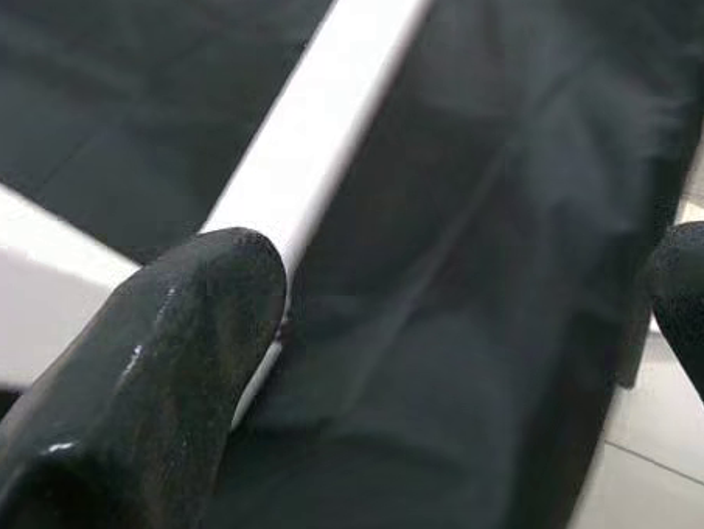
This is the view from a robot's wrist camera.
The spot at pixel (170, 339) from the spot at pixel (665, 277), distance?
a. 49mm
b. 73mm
b.

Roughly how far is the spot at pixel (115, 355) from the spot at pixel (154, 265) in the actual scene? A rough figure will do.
19mm.

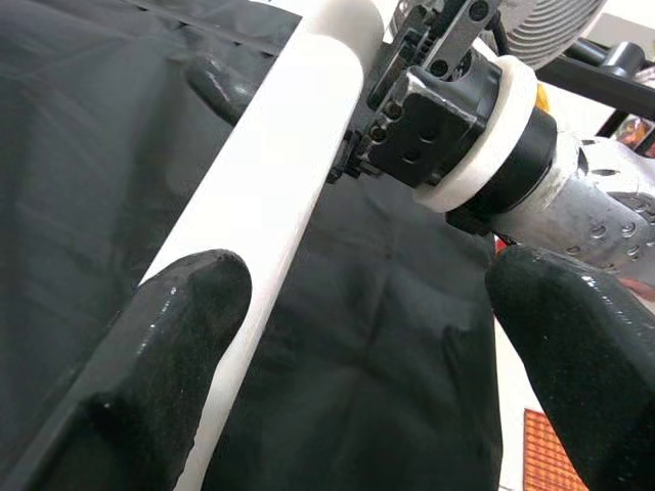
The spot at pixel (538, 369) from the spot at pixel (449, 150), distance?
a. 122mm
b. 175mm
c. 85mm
c.

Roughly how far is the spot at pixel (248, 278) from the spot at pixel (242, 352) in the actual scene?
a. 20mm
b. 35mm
a.

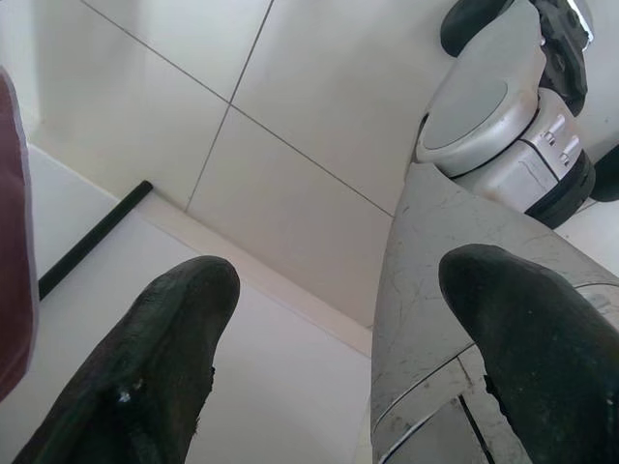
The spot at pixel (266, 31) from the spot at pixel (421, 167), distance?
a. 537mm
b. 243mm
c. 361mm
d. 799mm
a.

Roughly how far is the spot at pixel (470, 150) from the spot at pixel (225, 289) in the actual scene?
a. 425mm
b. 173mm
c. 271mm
b.

